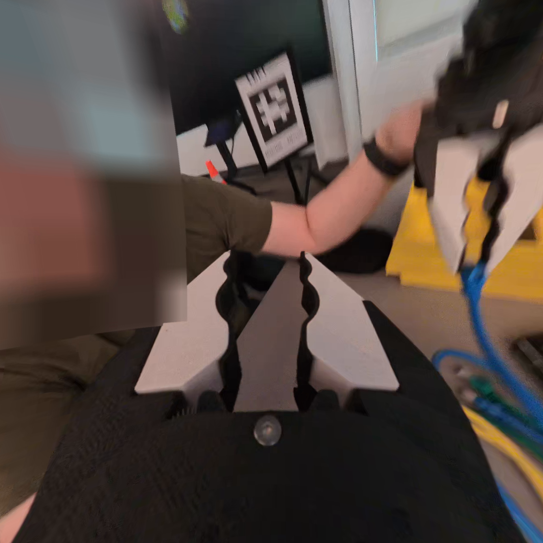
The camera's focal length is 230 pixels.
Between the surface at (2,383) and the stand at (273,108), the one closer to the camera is the surface at (2,383).
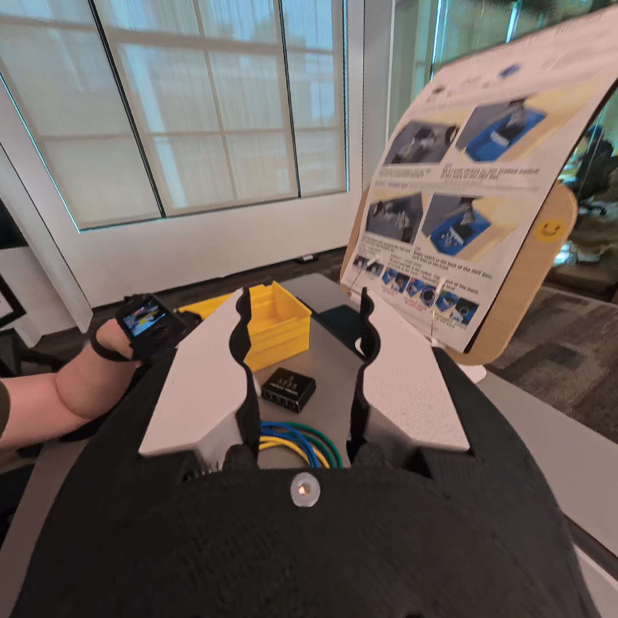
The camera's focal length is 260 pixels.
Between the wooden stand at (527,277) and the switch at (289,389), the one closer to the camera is the wooden stand.
